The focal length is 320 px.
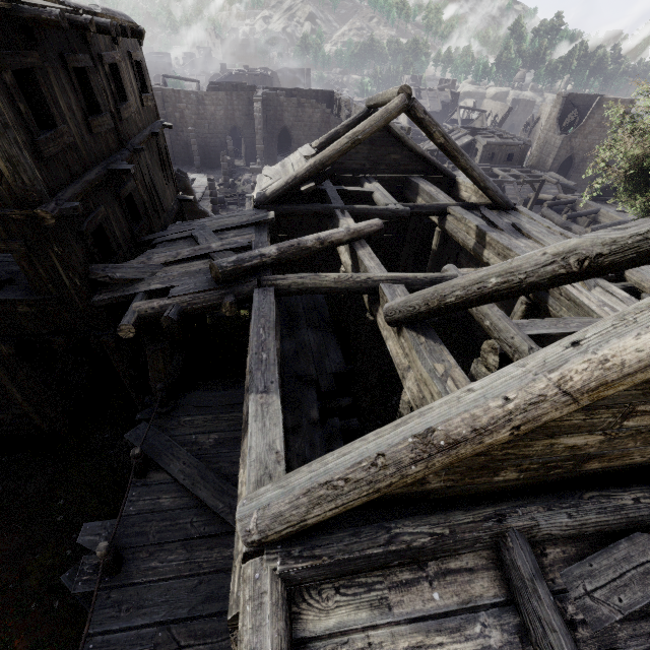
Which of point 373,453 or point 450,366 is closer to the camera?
point 373,453

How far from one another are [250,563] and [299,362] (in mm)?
6399

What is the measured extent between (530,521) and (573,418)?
119cm

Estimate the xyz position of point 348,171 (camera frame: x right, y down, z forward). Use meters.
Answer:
(1.05, -6.75, 14.26)

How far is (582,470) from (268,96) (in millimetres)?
39792

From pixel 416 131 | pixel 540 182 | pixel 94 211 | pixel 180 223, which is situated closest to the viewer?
pixel 94 211

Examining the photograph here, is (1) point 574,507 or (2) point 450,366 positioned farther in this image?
(2) point 450,366

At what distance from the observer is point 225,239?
26.8 feet

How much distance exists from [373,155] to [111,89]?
955 cm

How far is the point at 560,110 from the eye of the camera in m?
40.5

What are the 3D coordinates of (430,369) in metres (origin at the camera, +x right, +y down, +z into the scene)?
(1.49, 0.63, 4.62)

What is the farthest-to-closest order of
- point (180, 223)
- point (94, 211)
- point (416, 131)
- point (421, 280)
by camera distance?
point (416, 131) > point (180, 223) > point (94, 211) > point (421, 280)

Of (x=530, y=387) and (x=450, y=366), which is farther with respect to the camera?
(x=450, y=366)

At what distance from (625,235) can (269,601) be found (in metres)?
4.29

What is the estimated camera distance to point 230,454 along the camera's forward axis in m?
6.72

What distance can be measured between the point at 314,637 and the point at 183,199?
1525cm

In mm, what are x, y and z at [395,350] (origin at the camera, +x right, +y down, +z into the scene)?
(1217, 446, 5602)

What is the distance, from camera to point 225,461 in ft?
21.6

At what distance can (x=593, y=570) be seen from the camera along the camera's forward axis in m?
2.84

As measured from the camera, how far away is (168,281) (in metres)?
6.72

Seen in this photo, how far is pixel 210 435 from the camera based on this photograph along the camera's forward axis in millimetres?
7066

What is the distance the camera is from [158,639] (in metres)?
4.48

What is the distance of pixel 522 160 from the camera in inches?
1604
